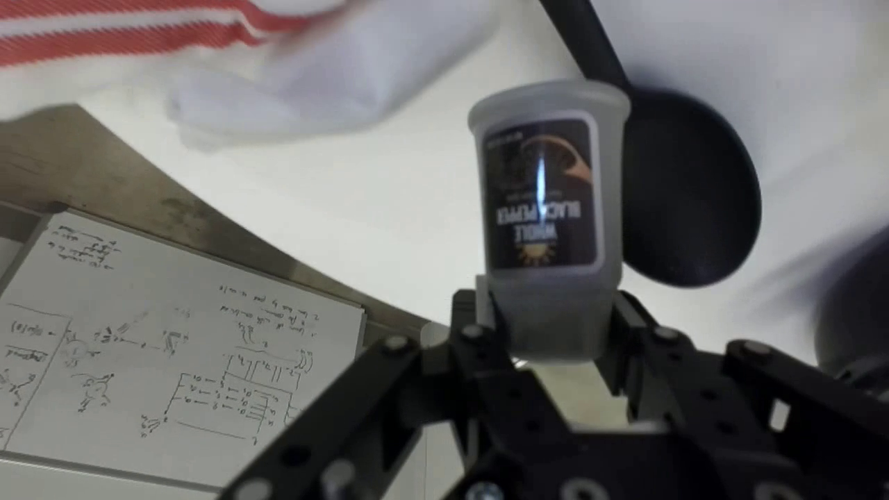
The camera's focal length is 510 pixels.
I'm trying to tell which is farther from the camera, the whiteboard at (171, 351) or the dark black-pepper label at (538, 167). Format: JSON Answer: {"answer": "whiteboard"}
